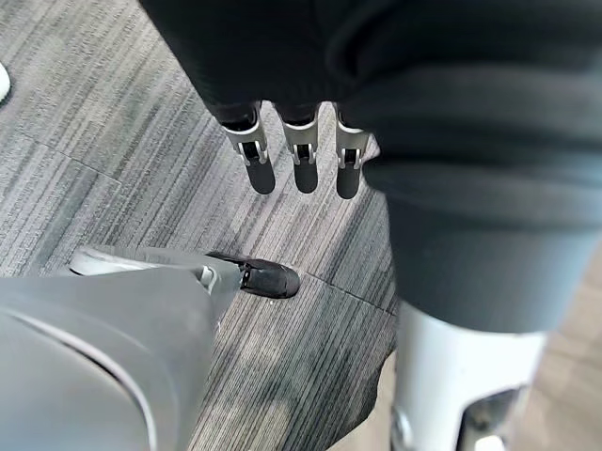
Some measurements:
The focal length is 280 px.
<question>I need to know if the point at <463, 363> is closer than 10cm to the camera. True or false?</question>
<answer>True.</answer>
<question>Can you see whether the point at <67, 182> or the point at <514, 356> is farther from the camera?</question>
<answer>point at <67, 182></answer>
<question>So how far away from us is the point at <489, 309> in this picture? In centimetres, please.</question>
<answer>6.0</answer>
<question>Tell me how far into the scene the point at <120, 190> sits, measured from the camera. In centimetres, please.</question>
<answer>56.1</answer>
